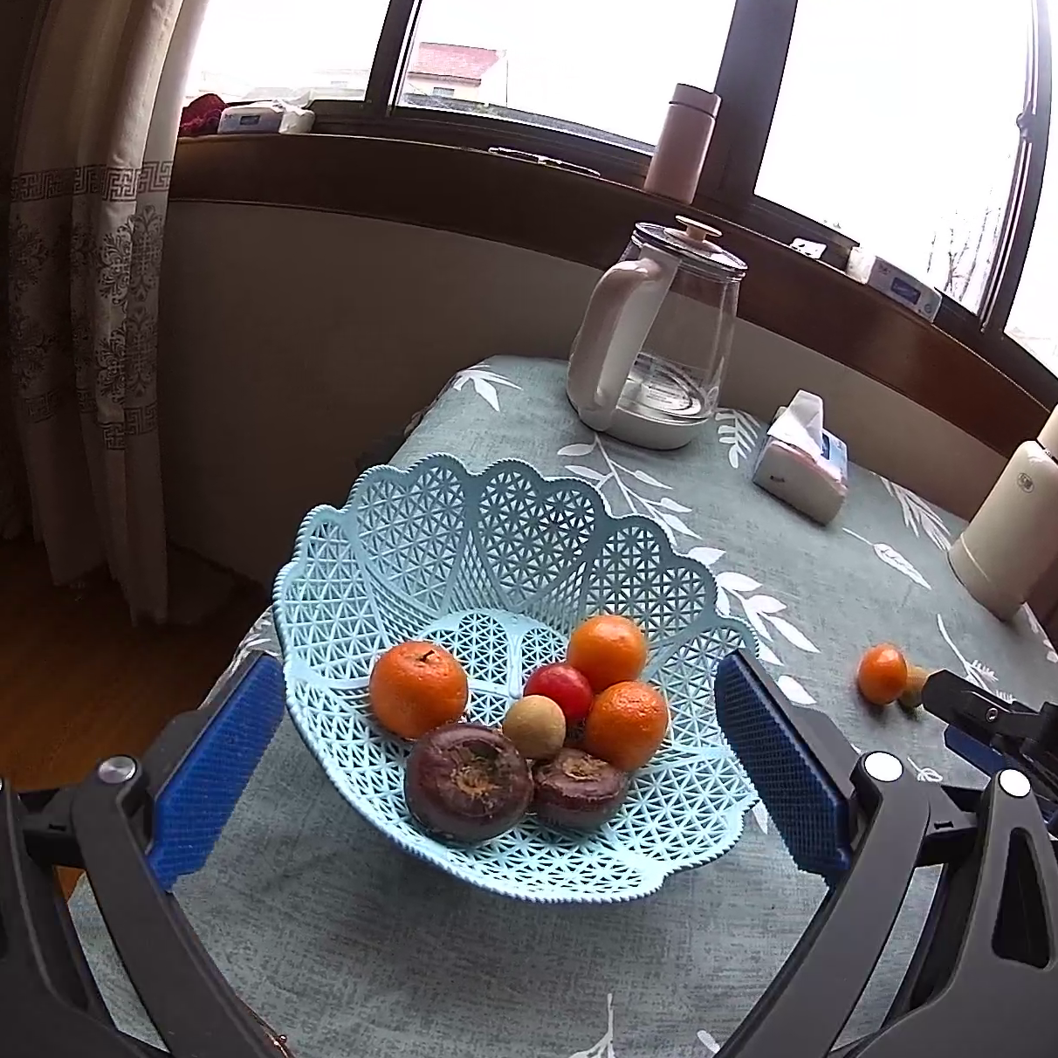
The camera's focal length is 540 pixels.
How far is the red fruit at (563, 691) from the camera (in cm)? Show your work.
Actual span ≈ 2.9 cm
Edge pixels: (534, 671), (590, 710)
Apparent span = √((590 − 534)² + (710 − 671)²) = 68 px
Distance = focal length × actual span ÷ apparent span = 540 × 2.9 ÷ 68 = 23.0 cm
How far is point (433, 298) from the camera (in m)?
0.679
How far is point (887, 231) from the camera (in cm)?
61.2
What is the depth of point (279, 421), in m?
0.826
